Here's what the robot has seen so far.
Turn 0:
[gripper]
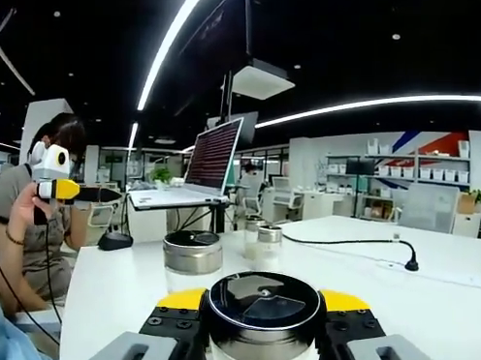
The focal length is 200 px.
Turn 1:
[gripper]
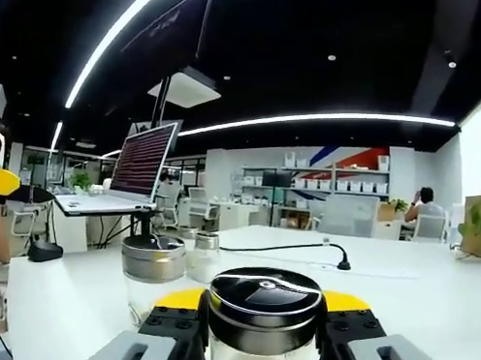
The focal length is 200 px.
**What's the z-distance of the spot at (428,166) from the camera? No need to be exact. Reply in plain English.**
Roughly 3.42 metres.

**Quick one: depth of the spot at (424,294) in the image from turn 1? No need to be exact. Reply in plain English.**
It's about 0.23 metres away.

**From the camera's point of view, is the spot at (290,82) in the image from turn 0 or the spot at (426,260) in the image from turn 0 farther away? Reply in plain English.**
The spot at (290,82) in the image from turn 0 is the farther one.

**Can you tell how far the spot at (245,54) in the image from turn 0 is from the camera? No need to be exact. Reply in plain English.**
Its depth is about 0.46 metres.

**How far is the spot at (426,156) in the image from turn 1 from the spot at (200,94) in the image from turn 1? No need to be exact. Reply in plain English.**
About 5.30 metres apart.

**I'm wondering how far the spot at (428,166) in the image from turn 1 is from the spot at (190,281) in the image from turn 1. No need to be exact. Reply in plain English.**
It comes to 5.63 metres.

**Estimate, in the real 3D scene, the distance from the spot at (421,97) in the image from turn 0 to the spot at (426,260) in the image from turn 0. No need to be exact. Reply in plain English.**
roughly 3.43 metres

